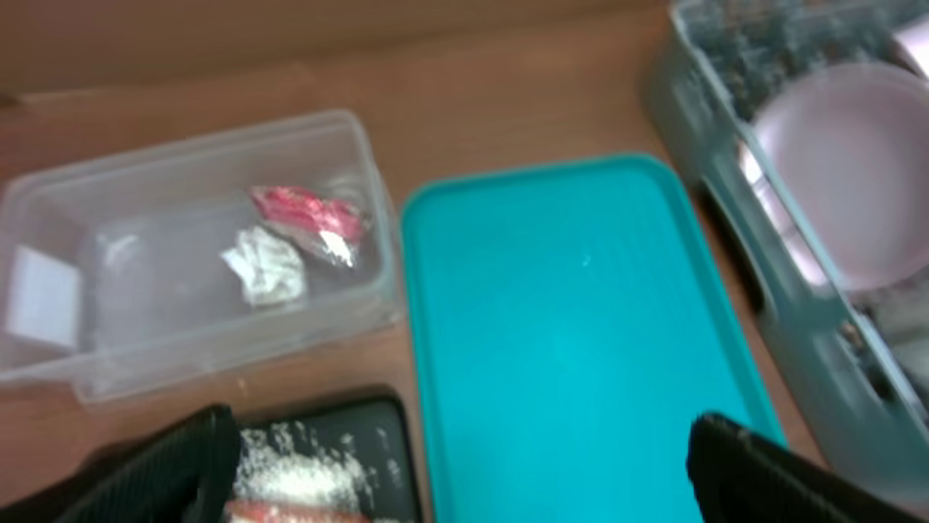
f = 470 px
<question>Left or right of the claw is the teal tray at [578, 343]?</question>
<answer>right</answer>
<question>quick check: the red snack wrapper at [321, 223] left or right of the tool tip</question>
<answer>left</answer>
<question>What's the range from the camera to the teal tray? Use centimeters. A rough figure will do. Write numbers in words.</question>
<answer>forty-five centimetres</answer>
<question>Report the distance the red snack wrapper at [321, 223] lies ahead of the fingertips along the gripper's heading. Use centimeters. A rough figure will do. Write numbers in words.</question>
<answer>thirty-six centimetres</answer>
